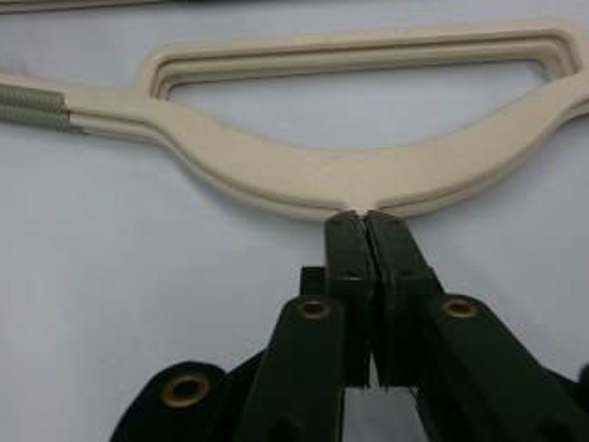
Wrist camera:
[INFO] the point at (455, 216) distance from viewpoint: 4.2 inches
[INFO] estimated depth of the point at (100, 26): 7.2 inches
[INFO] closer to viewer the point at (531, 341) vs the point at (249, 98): the point at (531, 341)
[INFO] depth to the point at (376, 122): 5.4 inches
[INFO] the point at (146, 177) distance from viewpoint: 5.6 inches
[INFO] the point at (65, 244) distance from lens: 5.3 inches
